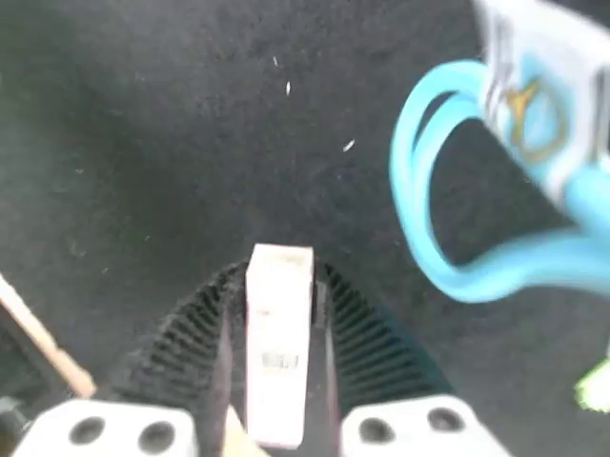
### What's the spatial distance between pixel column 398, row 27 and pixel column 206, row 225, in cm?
10.1 cm

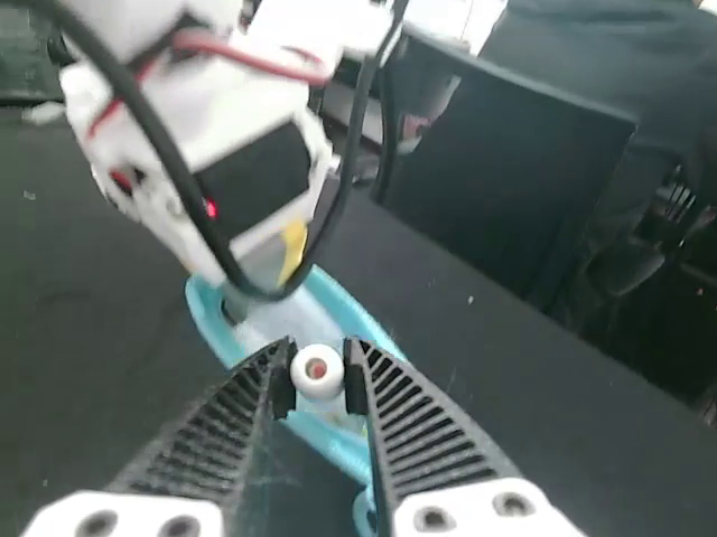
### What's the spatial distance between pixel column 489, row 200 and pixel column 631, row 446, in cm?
43.5 cm

